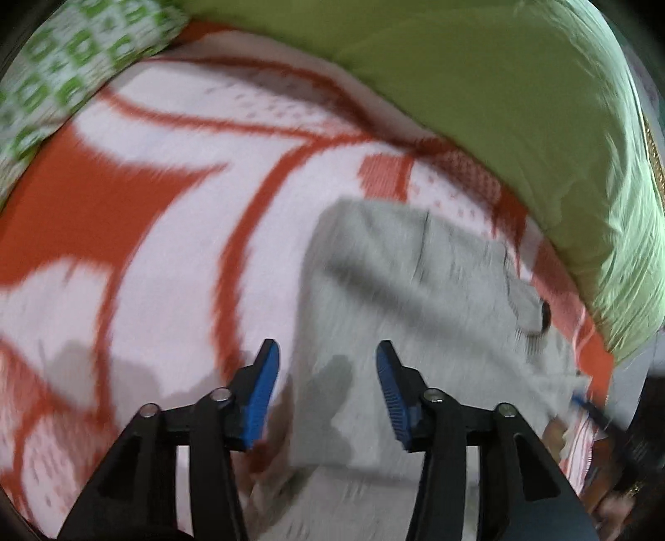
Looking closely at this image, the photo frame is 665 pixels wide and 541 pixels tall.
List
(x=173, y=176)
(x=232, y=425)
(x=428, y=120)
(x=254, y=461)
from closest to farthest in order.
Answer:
(x=232, y=425)
(x=254, y=461)
(x=173, y=176)
(x=428, y=120)

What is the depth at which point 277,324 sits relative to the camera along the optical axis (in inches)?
6.14

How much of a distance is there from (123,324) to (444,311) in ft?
0.778

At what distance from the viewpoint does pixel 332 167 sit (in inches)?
8.18

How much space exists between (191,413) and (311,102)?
0.285m

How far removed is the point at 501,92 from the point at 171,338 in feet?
1.085

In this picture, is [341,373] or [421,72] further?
[421,72]

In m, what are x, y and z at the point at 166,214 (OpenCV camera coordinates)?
(-0.112, -0.044, 0.149)

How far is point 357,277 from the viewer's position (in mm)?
164

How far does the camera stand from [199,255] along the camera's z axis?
0.151 metres

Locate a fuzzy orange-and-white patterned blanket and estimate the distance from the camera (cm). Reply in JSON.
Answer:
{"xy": [145, 233], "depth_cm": 14.0}

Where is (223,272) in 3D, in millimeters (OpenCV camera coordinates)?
(-66, -3, 154)

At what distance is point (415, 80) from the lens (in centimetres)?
20.2

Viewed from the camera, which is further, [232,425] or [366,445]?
[366,445]

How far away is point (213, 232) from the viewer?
0.158 metres

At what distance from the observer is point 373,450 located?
0.127m

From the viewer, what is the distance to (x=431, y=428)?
0.066 metres

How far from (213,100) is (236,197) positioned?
0.123m

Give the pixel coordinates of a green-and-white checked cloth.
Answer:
[62, 70]
